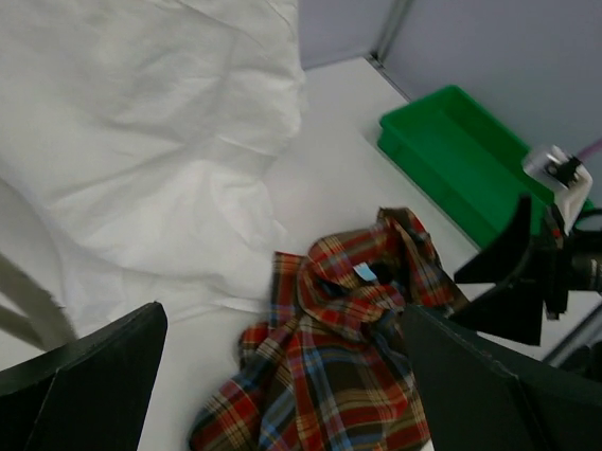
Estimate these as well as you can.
The plaid shirt at x=317, y=422 left of the gripper? Reply YES or NO.
Answer: NO
Work out how far the plaid shirt at x=317, y=422 is from the camera's viewpoint. Give it in millimeters. Leave out the unit.
Answer: 447
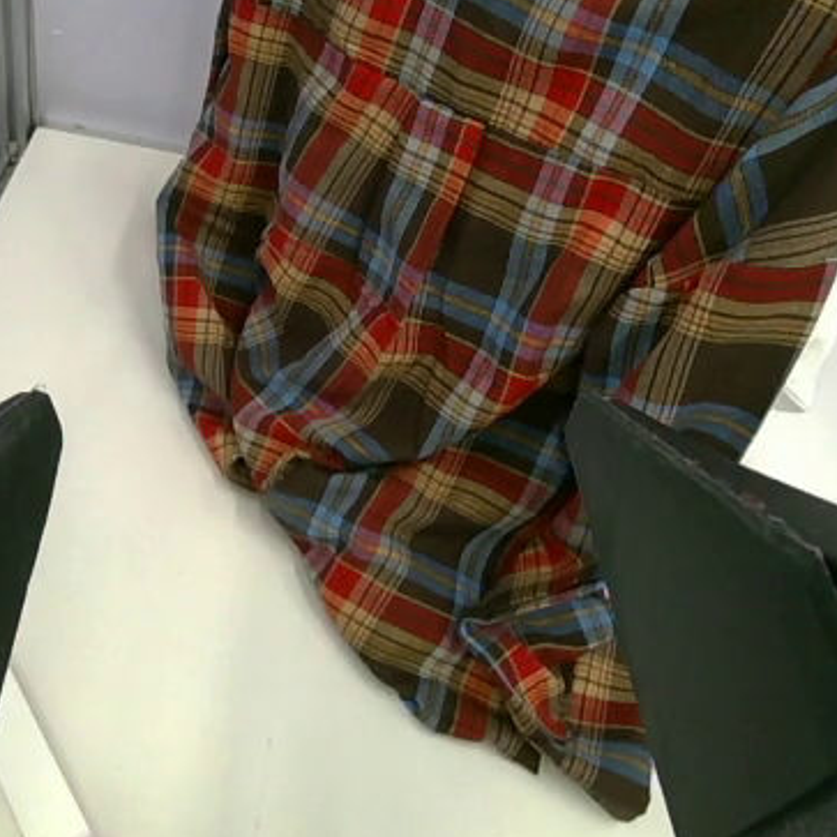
The plaid shirt at x=547, y=88 left of the gripper? Reply YES or NO.
Answer: NO
Work out how far the plaid shirt at x=547, y=88 is from the camera's viewpoint. Give it in millimeters. Leave out the unit.
Answer: 462
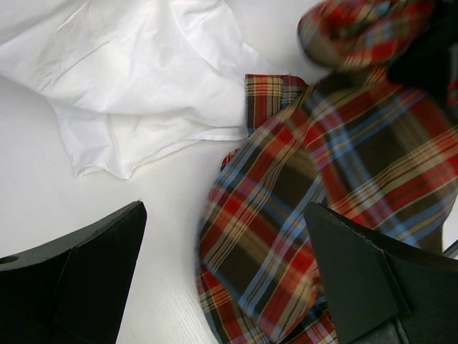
The plaid shirt at x=358, y=143 left of the gripper? Reply YES or NO.
Answer: NO
Work out how far the plaid shirt at x=358, y=143 is from the camera's viewpoint. Give it in millimeters. Leave out the unit.
Answer: 304
